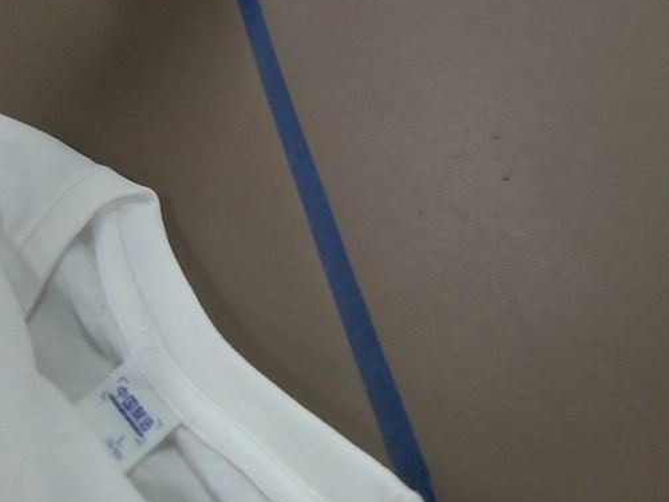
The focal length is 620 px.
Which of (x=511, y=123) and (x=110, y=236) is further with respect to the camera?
(x=511, y=123)

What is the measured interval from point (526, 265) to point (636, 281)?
3.9cm

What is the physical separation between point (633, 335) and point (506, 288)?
0.046 meters

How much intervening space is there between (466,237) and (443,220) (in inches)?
0.46

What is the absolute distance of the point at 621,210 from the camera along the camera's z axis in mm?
235

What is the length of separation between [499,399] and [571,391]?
0.024m

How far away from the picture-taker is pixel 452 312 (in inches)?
8.81

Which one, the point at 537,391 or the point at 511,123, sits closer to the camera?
the point at 537,391

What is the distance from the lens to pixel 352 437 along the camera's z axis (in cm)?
20.7

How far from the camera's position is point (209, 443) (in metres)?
0.197

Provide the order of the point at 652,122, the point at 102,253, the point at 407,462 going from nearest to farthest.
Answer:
the point at 407,462
the point at 102,253
the point at 652,122

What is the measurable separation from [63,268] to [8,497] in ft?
0.264

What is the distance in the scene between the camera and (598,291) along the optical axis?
22.1 cm

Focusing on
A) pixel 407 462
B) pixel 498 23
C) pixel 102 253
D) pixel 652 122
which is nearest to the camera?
pixel 407 462

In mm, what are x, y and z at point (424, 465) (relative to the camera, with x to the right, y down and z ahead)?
(29, 69, 200)

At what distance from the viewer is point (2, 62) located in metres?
0.314

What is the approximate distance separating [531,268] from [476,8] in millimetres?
142

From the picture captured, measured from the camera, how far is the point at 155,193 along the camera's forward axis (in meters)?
0.265

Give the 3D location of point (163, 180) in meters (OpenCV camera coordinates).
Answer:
(-0.073, -0.030, 0.268)

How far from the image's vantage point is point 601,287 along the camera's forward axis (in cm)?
22.1

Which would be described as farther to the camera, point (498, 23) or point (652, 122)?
point (498, 23)

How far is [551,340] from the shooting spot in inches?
8.43

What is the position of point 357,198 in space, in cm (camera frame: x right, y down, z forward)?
(1.0, -2.1, 25.2)
